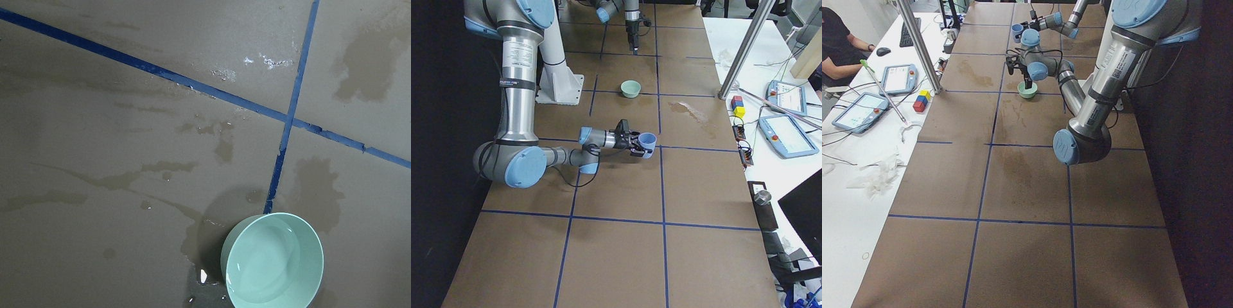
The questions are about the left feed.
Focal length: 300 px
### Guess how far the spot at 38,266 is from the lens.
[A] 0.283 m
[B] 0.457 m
A

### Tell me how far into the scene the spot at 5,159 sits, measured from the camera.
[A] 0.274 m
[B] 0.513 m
A

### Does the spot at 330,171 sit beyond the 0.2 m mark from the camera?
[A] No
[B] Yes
B

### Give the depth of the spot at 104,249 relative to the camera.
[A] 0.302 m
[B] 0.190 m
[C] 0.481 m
A

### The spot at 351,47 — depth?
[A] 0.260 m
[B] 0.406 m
B

